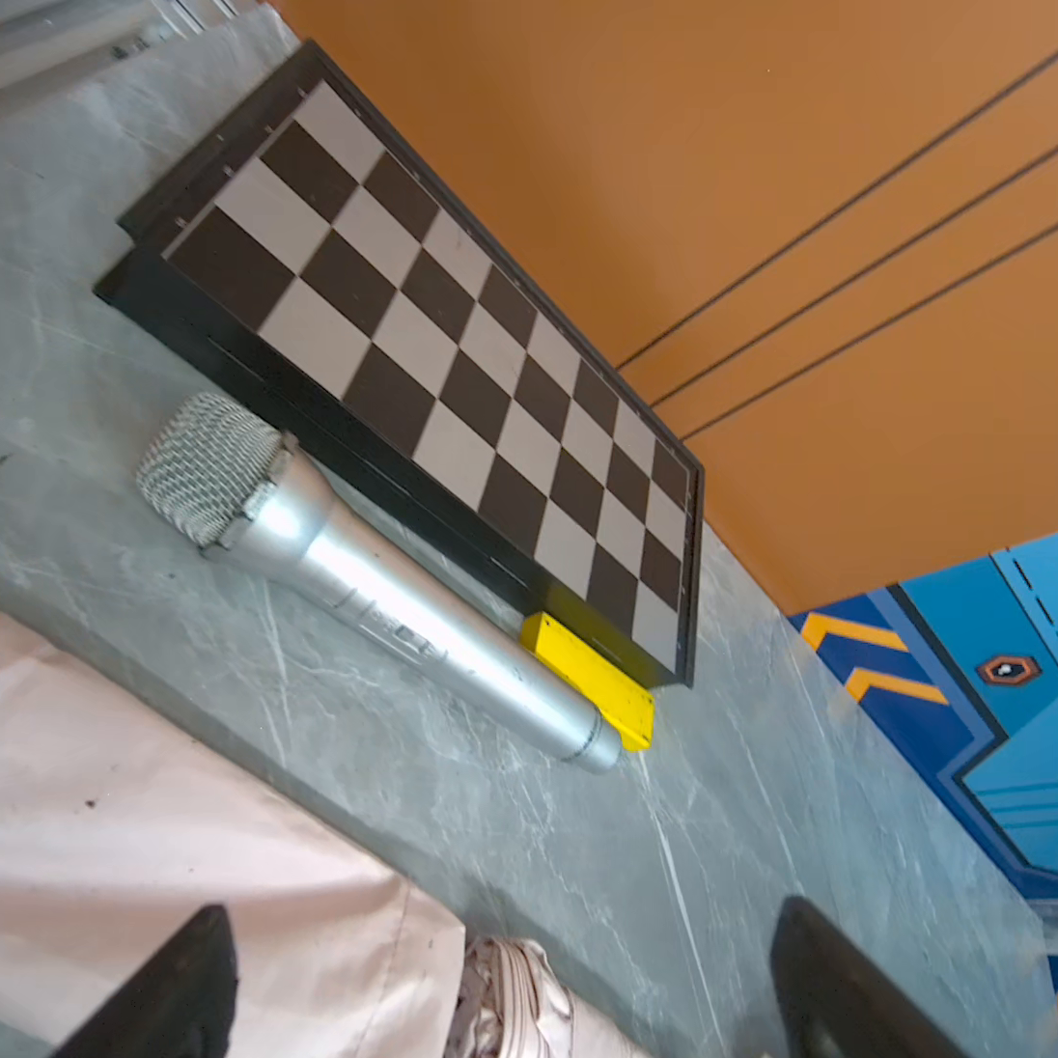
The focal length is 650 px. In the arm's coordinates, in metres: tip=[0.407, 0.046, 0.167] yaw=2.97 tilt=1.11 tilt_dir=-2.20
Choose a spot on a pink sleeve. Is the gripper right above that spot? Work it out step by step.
Pink sleeve: at (56, 853)
Where the gripper would land: (171, 926)
Gap right in the image: about -0.038 m
Gap up in the image: about 0.017 m
Image right, in the arm's axes = (cos(yaw), sin(yaw)) = (cos(2.97), sin(2.97)) = (-0.985, 0.171)
Image up, in the arm's axes = (-sin(yaw), cos(yaw)) = (-0.171, -0.985)
Move = gap right * image right + gap up * image up = -0.038 * (-0.985, 0.171) + 0.017 * (-0.171, -0.985) = (0.035, -0.023) m
New position = tip + move = (0.407, 0.046) + (0.035, -0.023) = (0.442, 0.023) m
Distance to move = sqrt(0.035^2 + (-0.023)^2) = 0.042 m
Lined up (within 0.02 m)? 0.042 >= 0.02, so no
